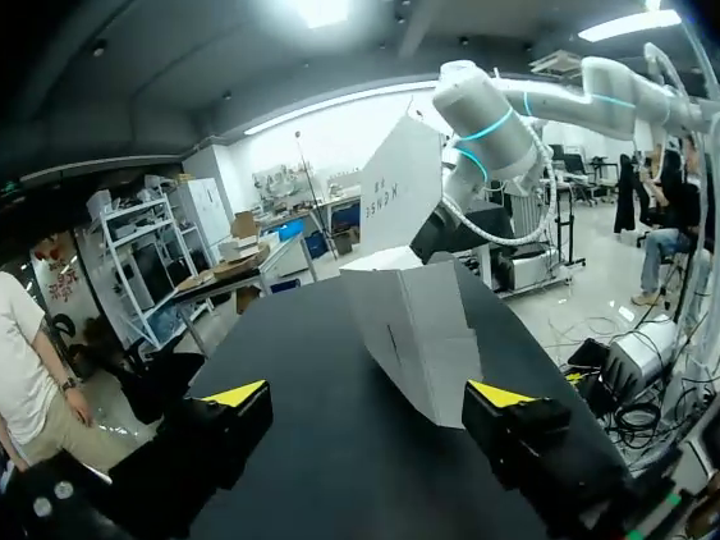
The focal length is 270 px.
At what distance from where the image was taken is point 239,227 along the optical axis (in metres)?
1.572

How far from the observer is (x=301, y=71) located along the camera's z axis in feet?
11.505

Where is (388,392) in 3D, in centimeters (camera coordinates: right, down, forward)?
(4.1, 17.7, 36.2)

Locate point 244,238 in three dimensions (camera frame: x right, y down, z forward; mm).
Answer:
(-691, -198, 1515)

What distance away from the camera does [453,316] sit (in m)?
0.172

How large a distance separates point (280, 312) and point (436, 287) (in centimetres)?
64.0

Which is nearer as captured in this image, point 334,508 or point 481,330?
point 334,508

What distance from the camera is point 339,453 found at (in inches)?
11.01

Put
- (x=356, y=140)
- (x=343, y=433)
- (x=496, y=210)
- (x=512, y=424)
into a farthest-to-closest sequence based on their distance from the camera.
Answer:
(x=356, y=140)
(x=496, y=210)
(x=343, y=433)
(x=512, y=424)

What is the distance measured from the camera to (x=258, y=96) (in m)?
3.599

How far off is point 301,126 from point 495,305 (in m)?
4.817

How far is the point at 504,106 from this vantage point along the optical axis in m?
0.312

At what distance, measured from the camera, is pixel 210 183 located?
362.4 cm

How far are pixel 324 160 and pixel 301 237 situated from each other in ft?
9.070

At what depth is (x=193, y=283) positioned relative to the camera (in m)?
1.586

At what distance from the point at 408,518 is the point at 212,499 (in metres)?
0.263
